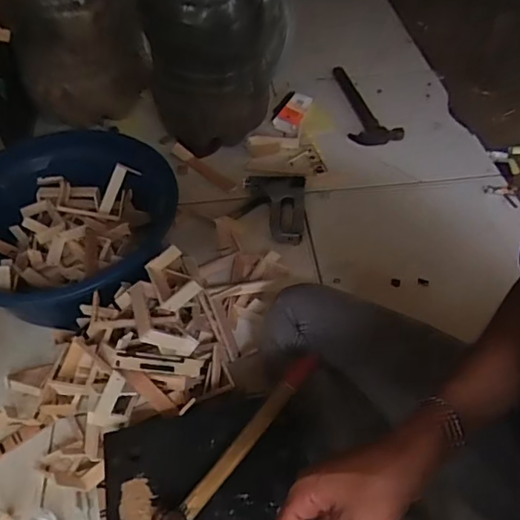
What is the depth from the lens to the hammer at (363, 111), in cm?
116.7
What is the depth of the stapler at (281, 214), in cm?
95.5
